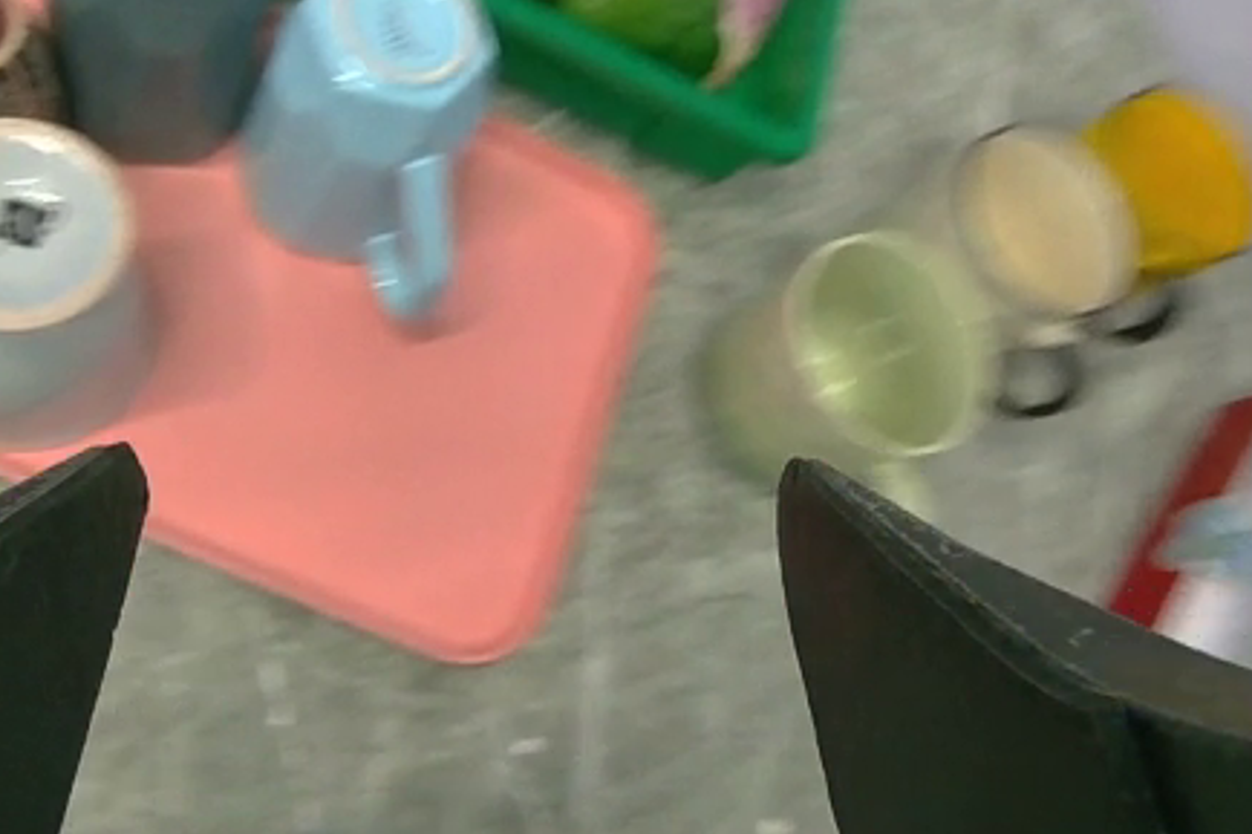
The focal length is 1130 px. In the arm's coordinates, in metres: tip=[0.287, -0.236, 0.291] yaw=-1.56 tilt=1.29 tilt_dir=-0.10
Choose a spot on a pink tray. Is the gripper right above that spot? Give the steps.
Pink tray: at (393, 480)
Going straight down, the gripper lands at: (206, 674)
Error right in the image ≈ 0.062 m
Error up in the image ≈ 0.074 m
Image right, in the arm's axes = (cos(yaw), sin(yaw)) = (cos(-1.56), sin(-1.56)) = (0.011, -1.000)
Image up, in the arm's axes = (-sin(yaw), cos(yaw)) = (1.000, 0.011)
Move = error right × image right + error up × image up = 0.062 × (0.011, -1.000) + 0.074 × (1.000, 0.011) = (0.075, -0.061) m
New position = tip + move = (0.287, -0.236) + (0.075, -0.061) = (0.362, -0.297) m
Distance to move = √(0.075² + (-0.061)²) = 0.097 m
Lined up (within 0.02 m)? 0.097 ≥ 0.02, so no
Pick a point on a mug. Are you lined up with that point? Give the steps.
Mug: at (7, 295)
Going straight down, the gripper lands at: (206, 674)
Error right in the image ≈ -0.076 m
Error up in the image ≈ 0.091 m
Image right, in the arm's axes = (cos(yaw), sin(yaw)) = (cos(-1.56), sin(-1.56)) = (0.011, -1.000)
Image up, in the arm's axes = (-sin(yaw), cos(yaw)) = (1.000, 0.011)
Move = error right × image right + error up × image up = -0.076 × (0.011, -1.000) + 0.091 × (1.000, 0.011) = (0.090, 0.077) m
New position = tip + move = (0.287, -0.236) + (0.090, 0.077) = (0.377, -0.159) m
Distance to move = √(0.090² + 0.077²) = 0.118 m
Lined up (within 0.02 m)? 0.118 ≥ 0.02, so no
